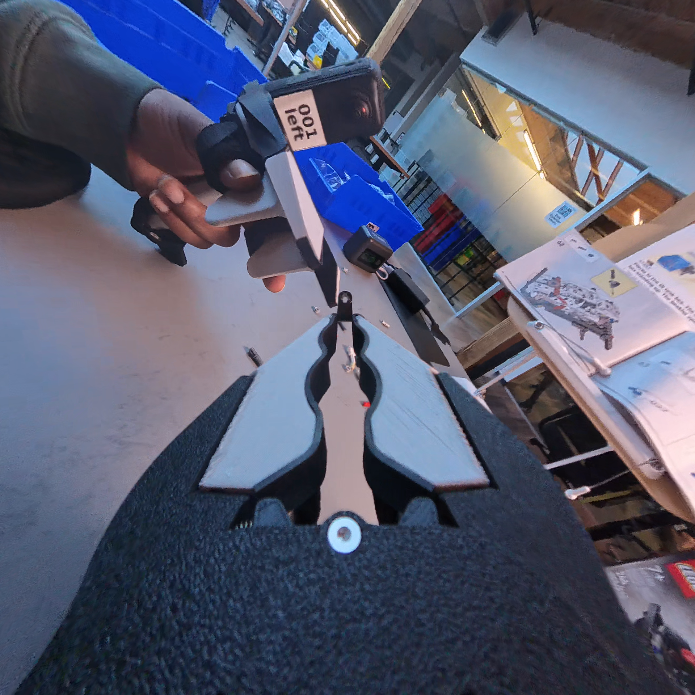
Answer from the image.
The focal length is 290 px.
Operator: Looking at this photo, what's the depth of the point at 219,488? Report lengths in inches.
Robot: around 2.5 in
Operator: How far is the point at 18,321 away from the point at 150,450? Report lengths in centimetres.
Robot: around 9.5 cm
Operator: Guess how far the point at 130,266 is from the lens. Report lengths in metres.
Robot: around 0.217 m
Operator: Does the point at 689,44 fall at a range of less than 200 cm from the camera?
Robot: no
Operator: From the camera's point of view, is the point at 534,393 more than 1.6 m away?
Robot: yes
